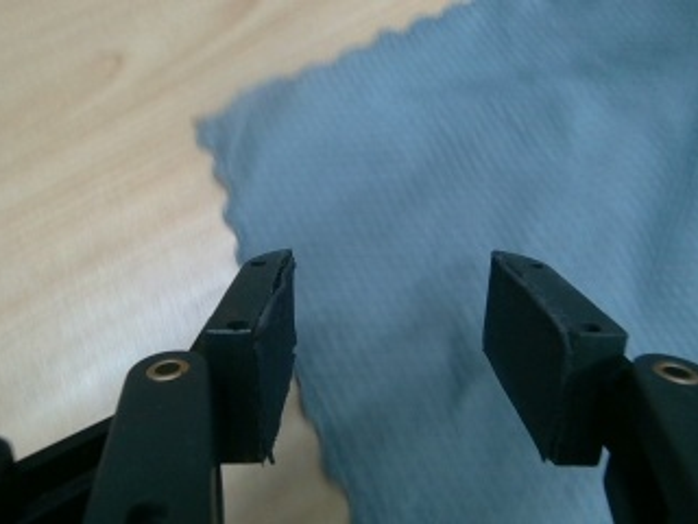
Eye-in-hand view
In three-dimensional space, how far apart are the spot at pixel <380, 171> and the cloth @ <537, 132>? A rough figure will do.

Around 2 inches

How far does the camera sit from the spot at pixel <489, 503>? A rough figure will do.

Around 4 inches

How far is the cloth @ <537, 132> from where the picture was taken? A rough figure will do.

Around 6 inches

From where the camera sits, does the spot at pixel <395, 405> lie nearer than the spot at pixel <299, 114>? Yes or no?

Yes

